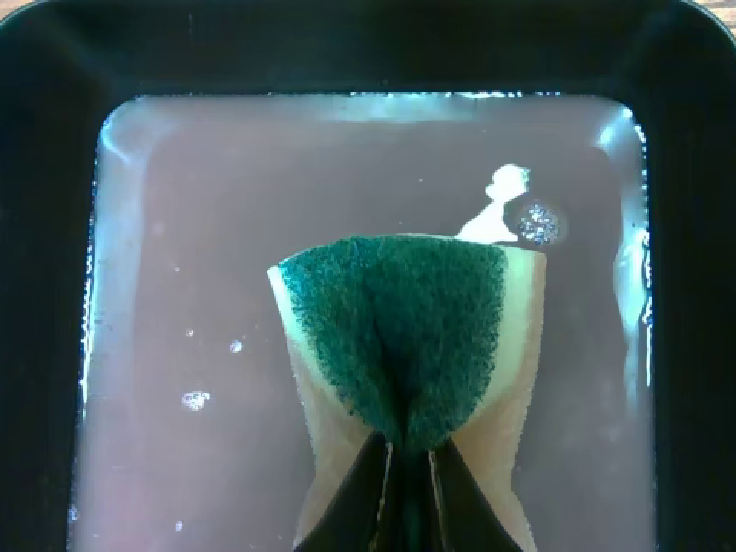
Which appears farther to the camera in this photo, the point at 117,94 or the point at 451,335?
the point at 117,94

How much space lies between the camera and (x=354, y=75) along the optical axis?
5.91 inches

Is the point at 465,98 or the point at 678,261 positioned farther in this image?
the point at 465,98

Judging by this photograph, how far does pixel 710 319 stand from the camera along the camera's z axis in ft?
0.382

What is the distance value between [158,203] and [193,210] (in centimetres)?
1.1

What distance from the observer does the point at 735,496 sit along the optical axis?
4.23 inches

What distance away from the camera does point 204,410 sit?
0.153 metres

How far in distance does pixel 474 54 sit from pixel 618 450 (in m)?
0.121

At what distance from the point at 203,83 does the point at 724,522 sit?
0.185 metres

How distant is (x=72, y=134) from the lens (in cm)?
15.4

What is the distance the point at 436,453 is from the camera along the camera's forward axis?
8.0 centimetres

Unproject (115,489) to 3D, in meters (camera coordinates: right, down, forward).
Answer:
(-0.075, 0.064, 0.154)

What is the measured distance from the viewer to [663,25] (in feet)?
0.374

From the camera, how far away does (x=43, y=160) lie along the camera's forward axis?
0.477ft

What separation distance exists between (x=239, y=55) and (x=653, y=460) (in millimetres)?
167

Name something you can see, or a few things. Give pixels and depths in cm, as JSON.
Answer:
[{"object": "sponge", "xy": [405, 331], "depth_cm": 9.8}]

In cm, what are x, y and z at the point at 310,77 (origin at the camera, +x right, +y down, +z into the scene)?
(-1.7, -6.0, 15.2)

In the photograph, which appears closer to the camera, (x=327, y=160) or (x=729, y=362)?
(x=729, y=362)
